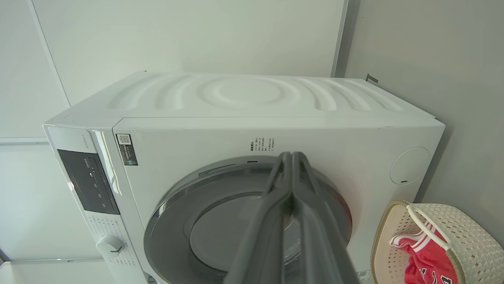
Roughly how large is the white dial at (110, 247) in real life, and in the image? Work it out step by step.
True size ≈ 5.0 cm
Endpoints: (100, 239), (118, 253)
Size in pixels = √((118 − 100)² + (253 − 239)²) = 23 px
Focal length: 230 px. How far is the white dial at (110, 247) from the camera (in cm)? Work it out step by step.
Depth = focal length × true size / size in pixels = 230 × 5.0 / 23 = 50.0 cm
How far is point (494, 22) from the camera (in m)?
0.422
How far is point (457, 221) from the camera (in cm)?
43.7
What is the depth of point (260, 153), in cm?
45.5
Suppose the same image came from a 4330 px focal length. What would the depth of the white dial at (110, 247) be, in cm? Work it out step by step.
Depth = focal length × true size / size in pixels = 4330 × 5.0 / 23 = 941.3 cm
